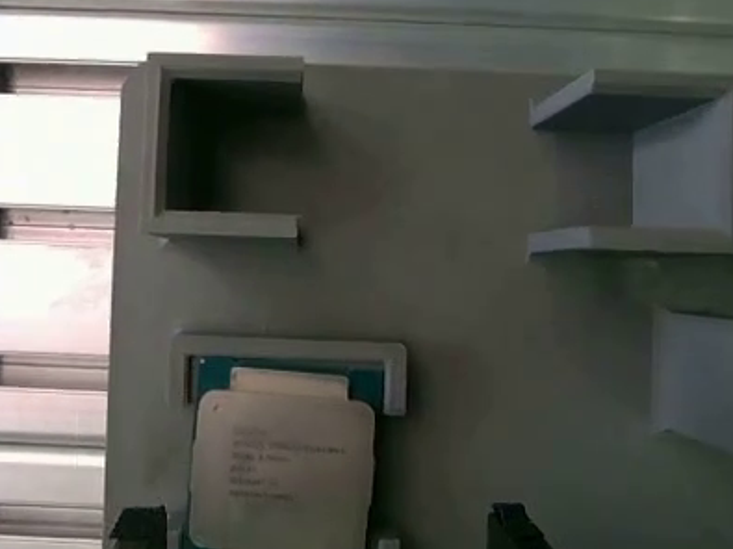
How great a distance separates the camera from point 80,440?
19.3 centimetres

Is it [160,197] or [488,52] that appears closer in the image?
[160,197]

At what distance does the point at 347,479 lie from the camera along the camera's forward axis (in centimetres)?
17.7

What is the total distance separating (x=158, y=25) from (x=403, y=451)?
13.1 cm

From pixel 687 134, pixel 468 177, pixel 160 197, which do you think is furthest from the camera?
pixel 468 177

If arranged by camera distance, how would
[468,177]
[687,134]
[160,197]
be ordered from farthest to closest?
[468,177] → [687,134] → [160,197]

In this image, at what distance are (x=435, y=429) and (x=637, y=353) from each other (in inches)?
2.21

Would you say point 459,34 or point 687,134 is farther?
point 459,34

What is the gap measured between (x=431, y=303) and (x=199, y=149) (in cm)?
7.2

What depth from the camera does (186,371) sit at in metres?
0.176

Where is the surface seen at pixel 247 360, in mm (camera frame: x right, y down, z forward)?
(-29, 21, 179)

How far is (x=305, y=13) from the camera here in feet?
0.647

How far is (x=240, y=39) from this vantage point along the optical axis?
195 millimetres

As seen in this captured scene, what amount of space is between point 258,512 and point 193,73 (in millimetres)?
103

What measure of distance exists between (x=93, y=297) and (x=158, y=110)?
67 millimetres

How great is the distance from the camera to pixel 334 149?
19.1 cm

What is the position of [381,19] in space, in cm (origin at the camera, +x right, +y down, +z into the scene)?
(0.4, -7.0, 20.0)

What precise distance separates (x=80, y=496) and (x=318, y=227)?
96 millimetres

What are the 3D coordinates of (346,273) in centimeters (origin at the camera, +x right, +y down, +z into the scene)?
(-0.6, 0.0, 19.1)

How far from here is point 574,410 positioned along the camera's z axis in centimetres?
19.9

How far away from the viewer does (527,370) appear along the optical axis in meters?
0.197

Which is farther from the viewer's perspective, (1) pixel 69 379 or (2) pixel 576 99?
(1) pixel 69 379

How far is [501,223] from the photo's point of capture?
19.6cm
